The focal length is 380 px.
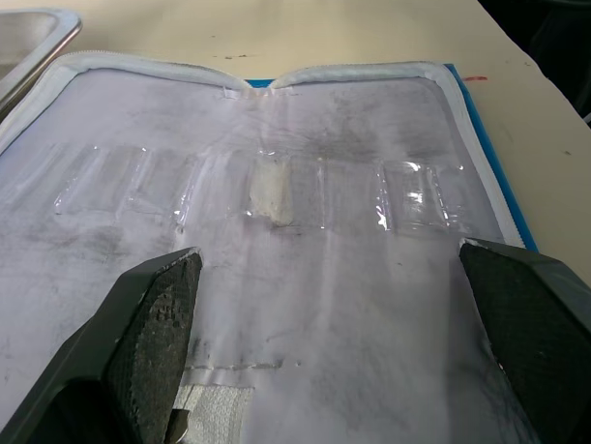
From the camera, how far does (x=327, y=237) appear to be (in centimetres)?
10.8

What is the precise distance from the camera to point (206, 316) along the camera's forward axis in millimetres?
94

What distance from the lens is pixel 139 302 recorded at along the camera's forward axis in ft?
0.217

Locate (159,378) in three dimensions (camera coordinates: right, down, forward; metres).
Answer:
(-0.026, 0.029, 0.070)

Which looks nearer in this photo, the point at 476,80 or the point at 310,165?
the point at 310,165

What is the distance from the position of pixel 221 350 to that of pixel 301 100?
0.112m

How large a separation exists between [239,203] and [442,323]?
67 millimetres

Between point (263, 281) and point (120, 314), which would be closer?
point (120, 314)

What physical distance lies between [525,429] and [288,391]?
47 mm

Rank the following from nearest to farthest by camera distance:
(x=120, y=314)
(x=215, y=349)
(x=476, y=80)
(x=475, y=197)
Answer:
(x=120, y=314) → (x=215, y=349) → (x=475, y=197) → (x=476, y=80)

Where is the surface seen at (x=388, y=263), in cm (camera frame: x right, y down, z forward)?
(2.5, 1.1, 10.2)

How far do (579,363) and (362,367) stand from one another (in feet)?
0.133

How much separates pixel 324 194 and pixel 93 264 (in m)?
0.069

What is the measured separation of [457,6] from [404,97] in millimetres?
127

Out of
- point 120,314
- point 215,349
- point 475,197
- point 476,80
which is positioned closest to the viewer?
point 120,314

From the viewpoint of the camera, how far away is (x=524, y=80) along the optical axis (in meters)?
0.163

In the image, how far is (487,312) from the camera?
8.6 centimetres

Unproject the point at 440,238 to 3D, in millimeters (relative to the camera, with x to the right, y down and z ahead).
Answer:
(41, 5, 106)

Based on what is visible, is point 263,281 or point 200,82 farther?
point 200,82

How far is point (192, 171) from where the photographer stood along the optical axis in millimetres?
128

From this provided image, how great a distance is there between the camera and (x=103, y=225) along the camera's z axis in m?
0.108

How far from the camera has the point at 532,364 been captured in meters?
0.069

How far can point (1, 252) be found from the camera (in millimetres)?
101
